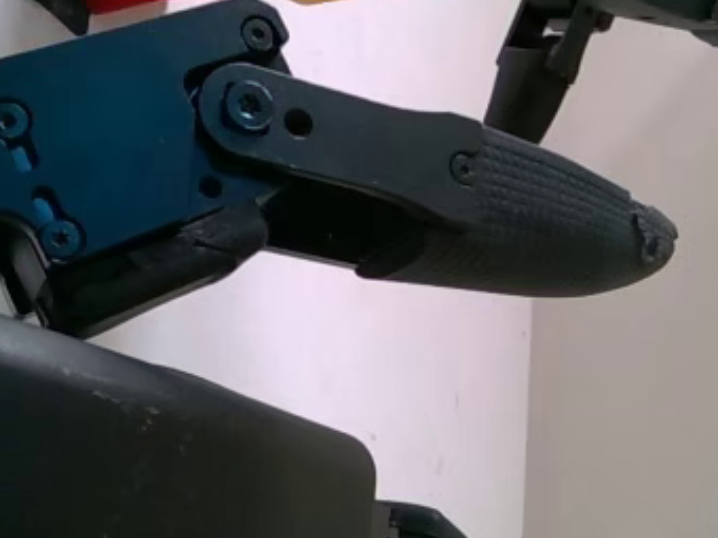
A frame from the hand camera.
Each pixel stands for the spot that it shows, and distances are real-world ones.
Euclidean the spot at pixel x=284, y=182–the spot at pixel x=647, y=507 ... 52.3 cm
the spot at pixel x=647, y=507 farther than the spot at pixel x=119, y=155 by ... 46.7 cm
depth at the spot at pixel x=700, y=296 ... 58.0 cm
depth at the spot at pixel x=490, y=423 ... 52.6 cm
the spot at pixel x=624, y=344 range from camera ... 58.7 cm
